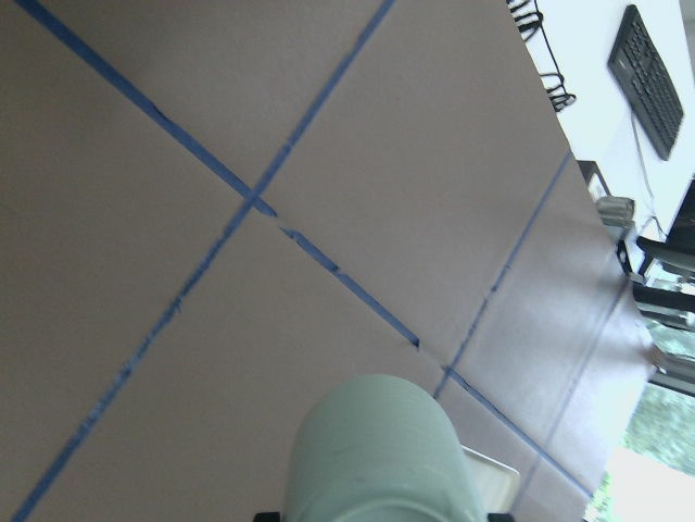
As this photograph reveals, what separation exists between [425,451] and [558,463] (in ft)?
3.275

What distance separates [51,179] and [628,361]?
121.9cm

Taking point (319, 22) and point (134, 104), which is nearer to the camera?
point (134, 104)

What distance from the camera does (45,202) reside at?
341 millimetres

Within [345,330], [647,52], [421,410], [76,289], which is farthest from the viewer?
[647,52]

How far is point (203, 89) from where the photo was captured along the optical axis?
39.8 centimetres

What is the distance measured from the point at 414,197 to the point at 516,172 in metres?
0.211

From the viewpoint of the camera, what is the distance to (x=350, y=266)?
1.751 feet

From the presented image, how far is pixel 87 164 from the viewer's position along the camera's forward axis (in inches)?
13.90

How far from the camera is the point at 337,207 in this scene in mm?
508

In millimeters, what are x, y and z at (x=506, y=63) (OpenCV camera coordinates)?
(203, -257, 648)

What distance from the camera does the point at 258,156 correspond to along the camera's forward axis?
17.31 inches

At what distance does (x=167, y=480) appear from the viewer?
1.444 ft

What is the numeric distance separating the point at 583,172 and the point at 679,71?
66.2 cm

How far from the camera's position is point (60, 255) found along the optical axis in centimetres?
35.2

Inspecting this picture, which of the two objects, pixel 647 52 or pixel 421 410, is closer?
pixel 421 410

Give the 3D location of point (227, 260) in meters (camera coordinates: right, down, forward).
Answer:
(-0.104, -0.003, 0.438)

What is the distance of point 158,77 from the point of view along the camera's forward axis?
0.373m

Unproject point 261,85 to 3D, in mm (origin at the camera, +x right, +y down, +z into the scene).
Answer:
(-74, -151, 429)

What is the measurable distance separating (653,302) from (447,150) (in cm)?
81.6

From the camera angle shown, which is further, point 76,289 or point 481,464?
point 481,464

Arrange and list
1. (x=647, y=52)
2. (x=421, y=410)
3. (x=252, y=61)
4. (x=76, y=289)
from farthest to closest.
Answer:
(x=647, y=52)
(x=252, y=61)
(x=76, y=289)
(x=421, y=410)

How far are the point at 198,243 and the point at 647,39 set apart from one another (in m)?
1.143
